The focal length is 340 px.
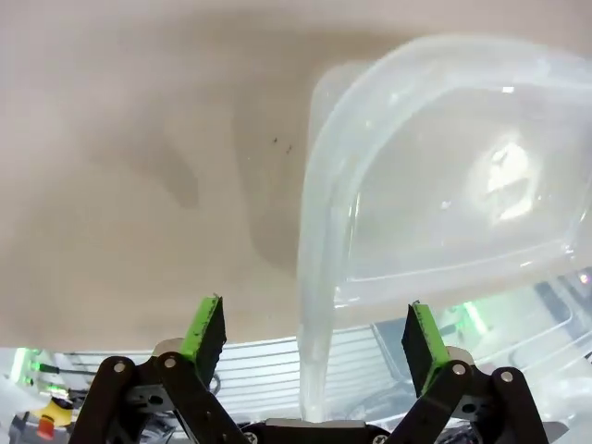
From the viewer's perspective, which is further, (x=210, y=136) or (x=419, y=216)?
(x=419, y=216)

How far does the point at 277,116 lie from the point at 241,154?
0.087 feet

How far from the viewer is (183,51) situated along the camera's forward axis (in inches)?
5.05

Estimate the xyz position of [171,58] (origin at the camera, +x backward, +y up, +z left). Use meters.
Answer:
(-0.129, 0.075, 0.055)

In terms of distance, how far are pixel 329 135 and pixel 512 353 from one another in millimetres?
392

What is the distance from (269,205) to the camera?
0.601 ft

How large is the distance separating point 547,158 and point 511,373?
193mm

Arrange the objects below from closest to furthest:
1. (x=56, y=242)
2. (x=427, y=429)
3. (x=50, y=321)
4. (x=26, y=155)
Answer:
1. (x=427, y=429)
2. (x=26, y=155)
3. (x=56, y=242)
4. (x=50, y=321)

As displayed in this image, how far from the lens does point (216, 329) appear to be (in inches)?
4.89

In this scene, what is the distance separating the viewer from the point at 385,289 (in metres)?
0.24

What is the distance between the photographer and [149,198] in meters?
0.17

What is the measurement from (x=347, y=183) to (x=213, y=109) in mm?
82

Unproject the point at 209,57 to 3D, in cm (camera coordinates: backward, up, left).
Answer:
(-13.3, 7.5, 3.8)

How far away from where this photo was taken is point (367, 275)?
0.23 metres

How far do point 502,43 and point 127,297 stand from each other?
0.28 metres

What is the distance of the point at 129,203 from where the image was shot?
0.17 m

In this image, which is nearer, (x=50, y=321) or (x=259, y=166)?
(x=259, y=166)

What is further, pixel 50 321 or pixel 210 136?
pixel 50 321

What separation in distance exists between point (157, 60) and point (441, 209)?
0.614ft

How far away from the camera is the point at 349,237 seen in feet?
0.67

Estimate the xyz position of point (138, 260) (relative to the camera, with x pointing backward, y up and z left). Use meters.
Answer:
(-0.187, -0.020, 0.095)

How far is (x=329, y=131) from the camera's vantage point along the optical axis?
0.16 metres

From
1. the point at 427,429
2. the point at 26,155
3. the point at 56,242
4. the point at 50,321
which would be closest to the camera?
the point at 427,429
